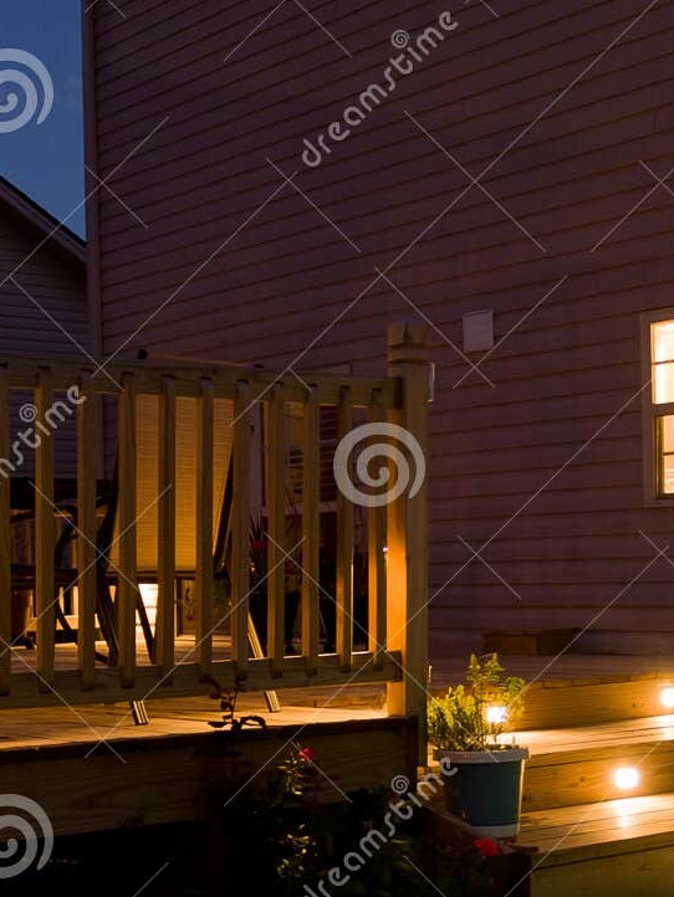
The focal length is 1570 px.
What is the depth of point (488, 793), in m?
4.348
